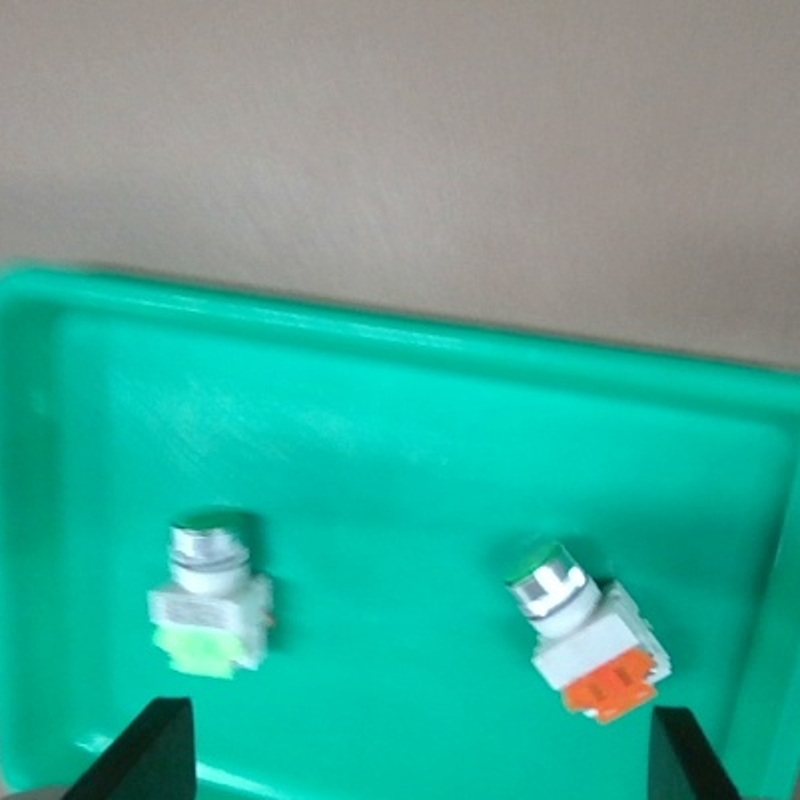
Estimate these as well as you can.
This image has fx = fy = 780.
Query: Find: distance between gripper tips and the green tray at (396, 769). I need it in cm.
Result: ~19.3 centimeters.
